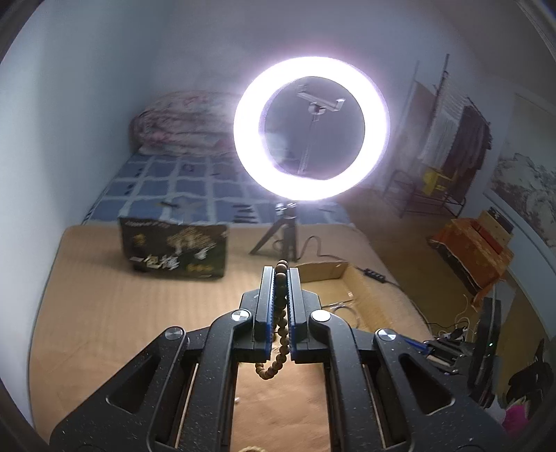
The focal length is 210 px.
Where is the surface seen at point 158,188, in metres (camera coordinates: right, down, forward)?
(-0.456, -0.114, 0.720)

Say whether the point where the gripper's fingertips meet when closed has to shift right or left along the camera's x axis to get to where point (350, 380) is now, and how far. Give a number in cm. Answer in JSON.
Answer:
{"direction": "right", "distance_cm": 1.9}

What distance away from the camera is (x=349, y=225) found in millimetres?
807

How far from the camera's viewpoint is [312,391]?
0.29m

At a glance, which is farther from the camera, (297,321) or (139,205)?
(139,205)

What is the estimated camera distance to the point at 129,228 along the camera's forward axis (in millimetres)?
357

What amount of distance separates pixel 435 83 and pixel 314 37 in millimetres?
1578

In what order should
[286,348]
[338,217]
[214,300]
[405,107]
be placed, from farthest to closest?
[405,107] → [338,217] → [214,300] → [286,348]

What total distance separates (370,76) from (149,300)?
2070 mm

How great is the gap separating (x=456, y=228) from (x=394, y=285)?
1280 millimetres

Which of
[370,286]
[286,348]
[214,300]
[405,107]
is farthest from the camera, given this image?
[405,107]

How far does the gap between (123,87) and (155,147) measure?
38.0 cm

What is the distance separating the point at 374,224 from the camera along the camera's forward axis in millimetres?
1588

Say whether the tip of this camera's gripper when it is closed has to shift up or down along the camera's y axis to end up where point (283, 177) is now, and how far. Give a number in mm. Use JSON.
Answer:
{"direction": "up", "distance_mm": 108}

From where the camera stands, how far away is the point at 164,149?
3.099 feet

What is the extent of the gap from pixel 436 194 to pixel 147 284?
255.7 centimetres

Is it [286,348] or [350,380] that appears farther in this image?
[286,348]

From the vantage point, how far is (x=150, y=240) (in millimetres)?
380

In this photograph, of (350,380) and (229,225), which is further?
(229,225)

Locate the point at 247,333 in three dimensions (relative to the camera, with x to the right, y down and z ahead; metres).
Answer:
(-0.012, 0.042, 0.071)

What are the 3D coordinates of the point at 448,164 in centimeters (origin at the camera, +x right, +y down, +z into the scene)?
(193.6, -61.5, 181.0)

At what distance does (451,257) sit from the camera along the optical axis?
1.31 m

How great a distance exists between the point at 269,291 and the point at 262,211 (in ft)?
2.20

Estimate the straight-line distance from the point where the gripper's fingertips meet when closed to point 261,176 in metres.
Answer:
0.26

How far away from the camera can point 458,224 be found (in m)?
1.30

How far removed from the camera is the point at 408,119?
179.7cm

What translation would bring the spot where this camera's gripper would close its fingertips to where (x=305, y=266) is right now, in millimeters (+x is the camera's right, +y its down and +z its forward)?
(62, 75, 352)
